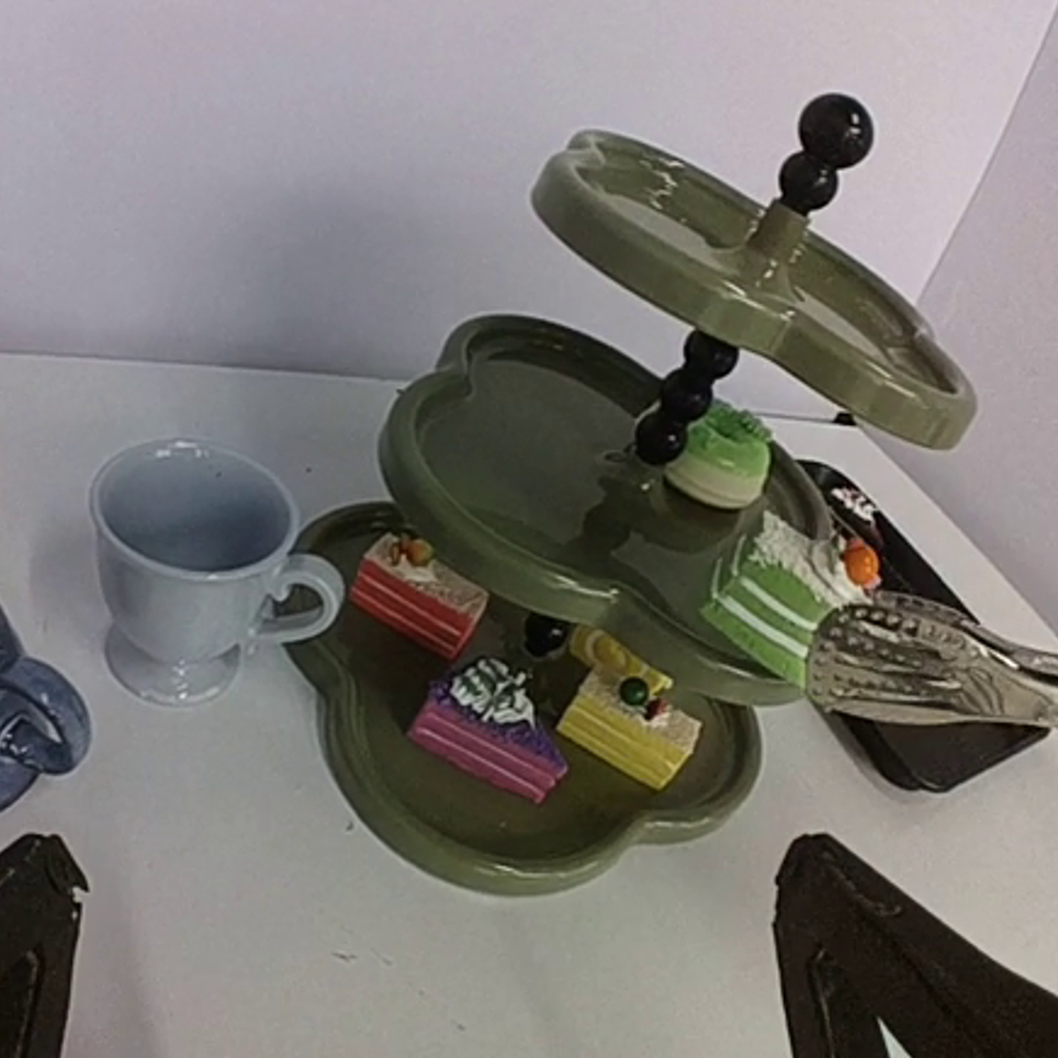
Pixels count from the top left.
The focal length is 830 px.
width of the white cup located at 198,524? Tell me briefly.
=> 87 mm or so.
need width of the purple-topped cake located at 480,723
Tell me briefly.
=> Roughly 69 mm.
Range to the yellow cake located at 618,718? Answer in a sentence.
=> I'd say 388 mm.
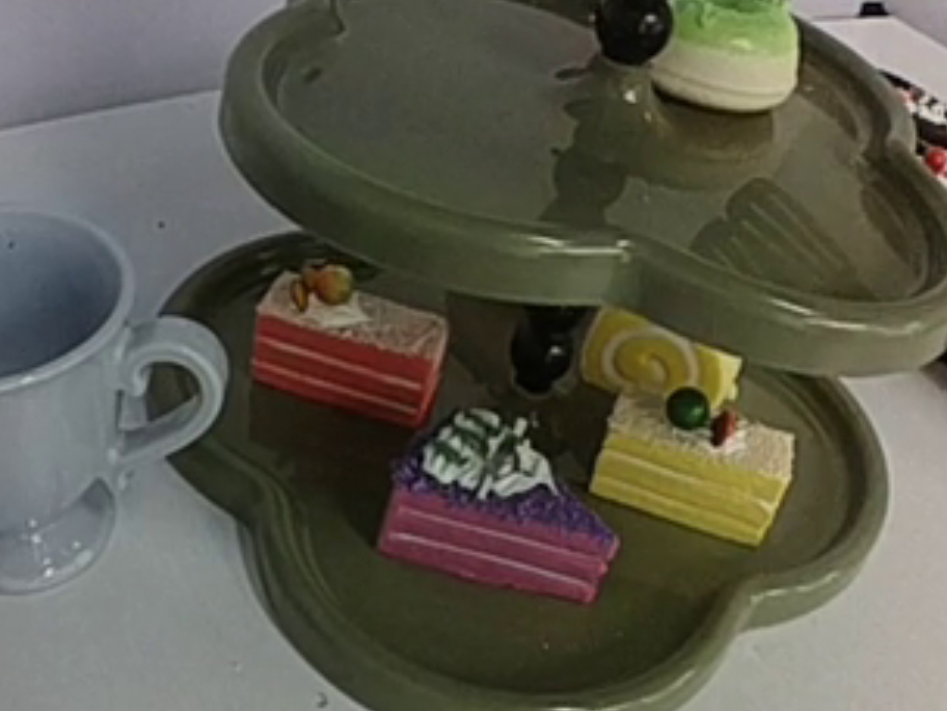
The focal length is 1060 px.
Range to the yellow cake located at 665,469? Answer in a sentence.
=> I'd say 343 mm.
